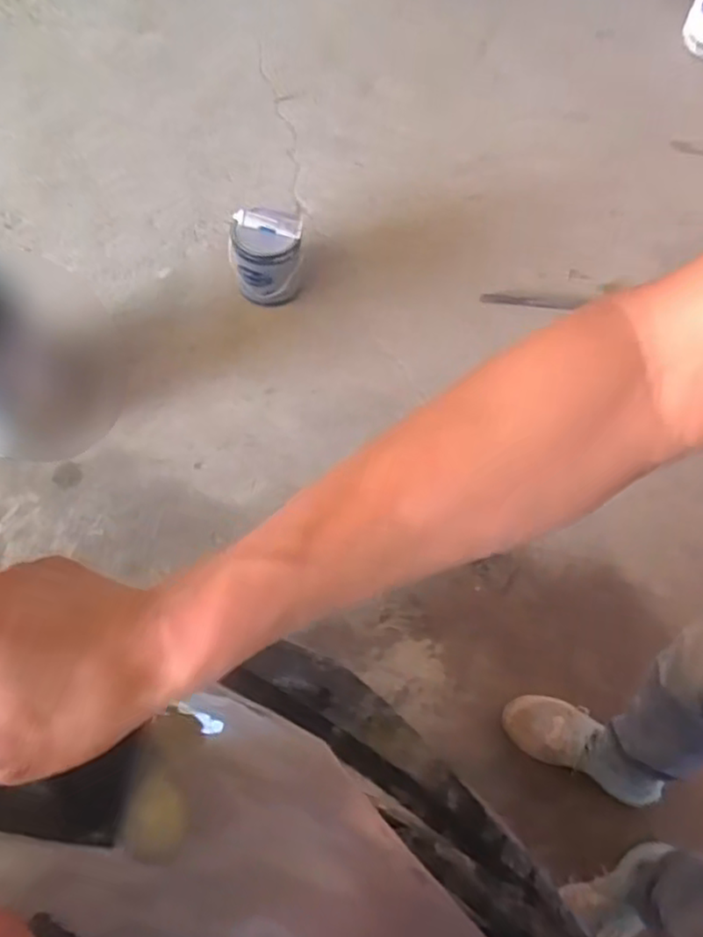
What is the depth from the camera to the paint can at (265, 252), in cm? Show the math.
Edges: (265, 209), (265, 307)
Real span across the view ≈ 23.1 cm
Span in the image = 307 - 209 = 98 px
Focal length ≈ 690 px
Distance = focal length · real span / span in the image = 690 · 23.1 / 98 = 162.6 cm
